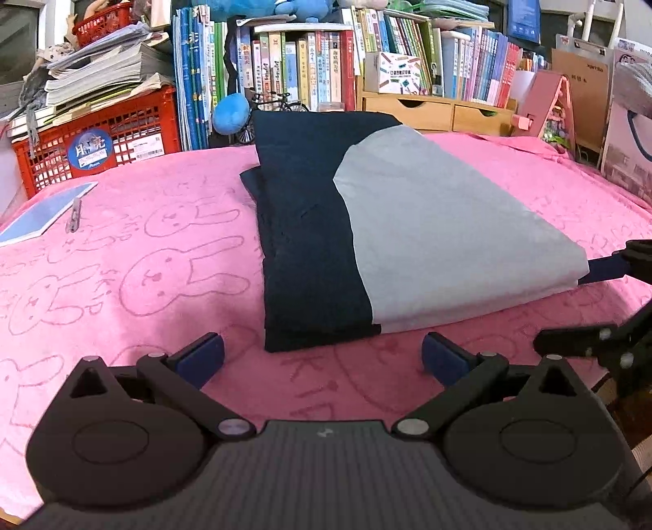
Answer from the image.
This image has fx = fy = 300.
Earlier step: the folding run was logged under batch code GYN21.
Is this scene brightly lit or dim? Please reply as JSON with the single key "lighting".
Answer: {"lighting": "bright"}
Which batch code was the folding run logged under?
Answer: GYN21
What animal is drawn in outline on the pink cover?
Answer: Rabbits
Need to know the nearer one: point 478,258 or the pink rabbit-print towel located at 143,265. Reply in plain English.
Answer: Point 478,258, I think.
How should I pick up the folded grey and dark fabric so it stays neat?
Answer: Support it from underneath with both hands or grippers and lift it evenly so the folds stay together.
